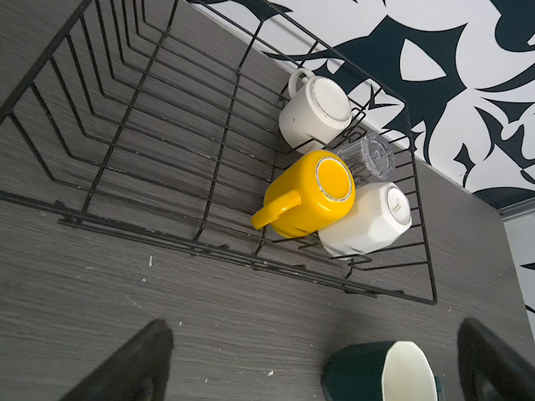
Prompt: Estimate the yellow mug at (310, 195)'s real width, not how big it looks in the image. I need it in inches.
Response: Width-wise, the yellow mug at (310, 195) comes in at 2.9 inches.

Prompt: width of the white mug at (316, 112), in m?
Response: The width of the white mug at (316, 112) is 0.093 metres.

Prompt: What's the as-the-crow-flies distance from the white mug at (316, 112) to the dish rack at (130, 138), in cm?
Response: The distance from the white mug at (316, 112) to the dish rack at (130, 138) is 22.4 centimetres.

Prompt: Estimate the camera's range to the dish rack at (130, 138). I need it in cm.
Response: Seen from the camera, the dish rack at (130, 138) lies at a depth of 33.5 centimetres.

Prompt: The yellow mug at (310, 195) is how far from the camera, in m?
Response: The camera sees the yellow mug at (310, 195) at a depth of 0.306 metres.

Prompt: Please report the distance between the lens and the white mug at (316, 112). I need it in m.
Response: Measured from the camera, the white mug at (316, 112) is 0.394 metres away.

